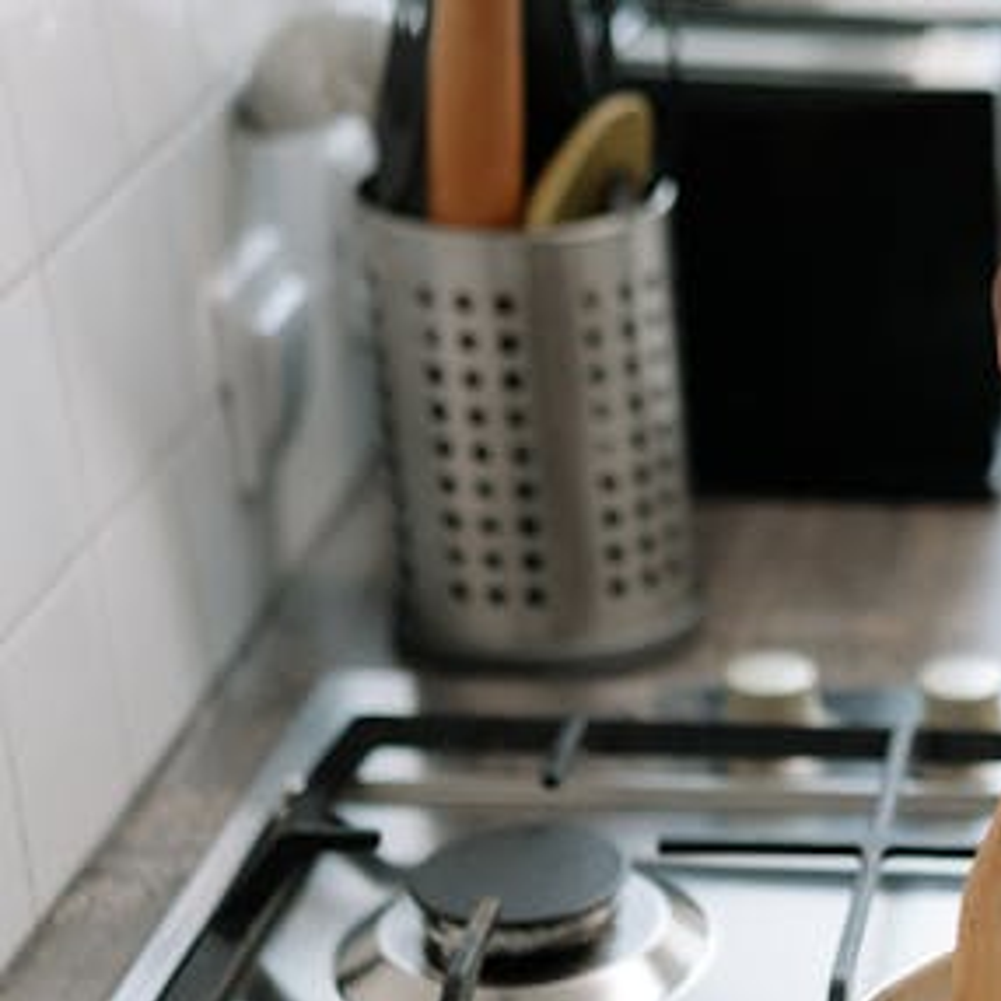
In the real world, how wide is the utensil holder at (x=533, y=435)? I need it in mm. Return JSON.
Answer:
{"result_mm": 109}
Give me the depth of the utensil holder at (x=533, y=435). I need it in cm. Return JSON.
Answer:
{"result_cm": 157.1}
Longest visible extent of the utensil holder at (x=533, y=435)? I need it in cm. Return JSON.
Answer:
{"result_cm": 16.0}
